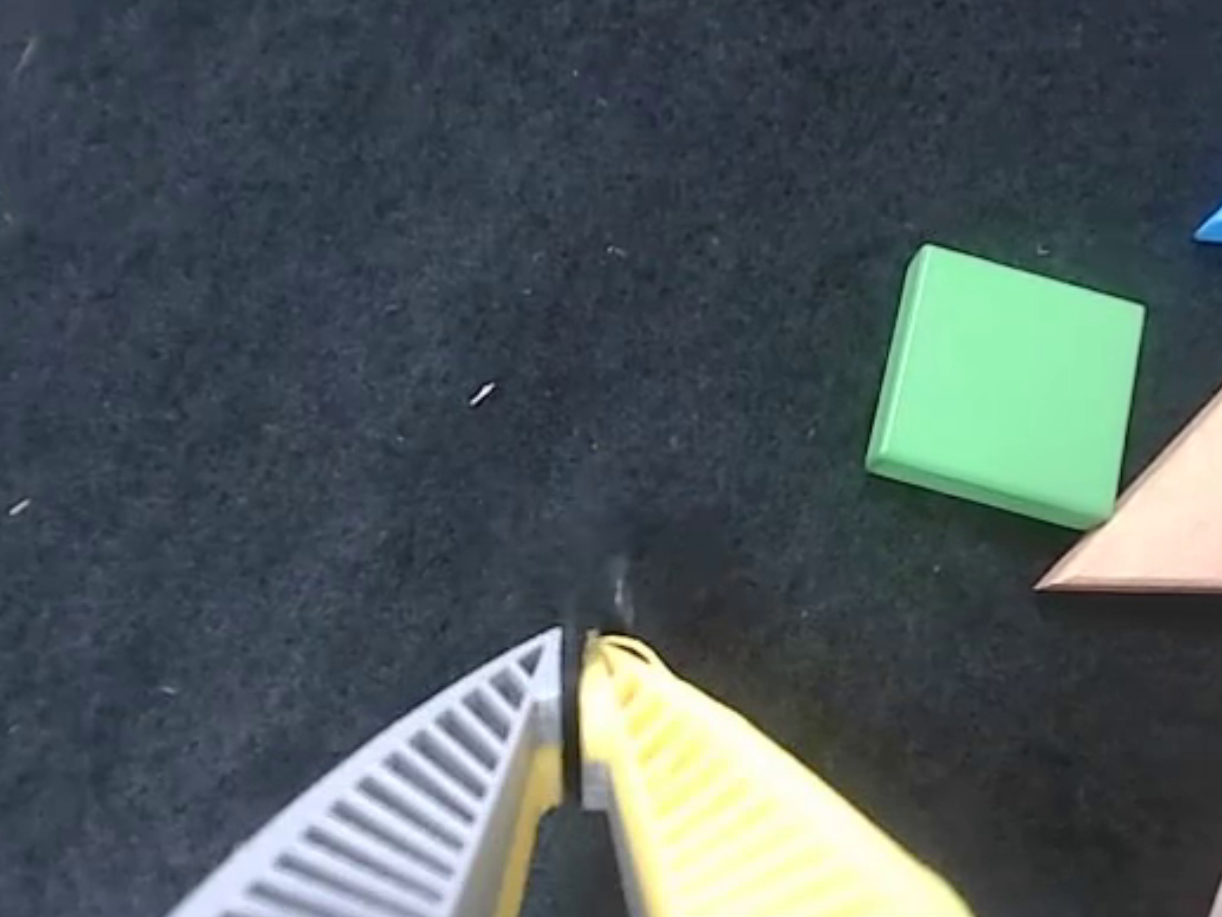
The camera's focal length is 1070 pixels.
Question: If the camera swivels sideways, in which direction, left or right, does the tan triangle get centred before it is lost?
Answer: right

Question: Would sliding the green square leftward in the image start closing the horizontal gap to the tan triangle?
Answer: no

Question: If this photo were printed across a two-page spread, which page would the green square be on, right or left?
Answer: right

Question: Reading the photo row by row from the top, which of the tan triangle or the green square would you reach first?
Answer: the green square

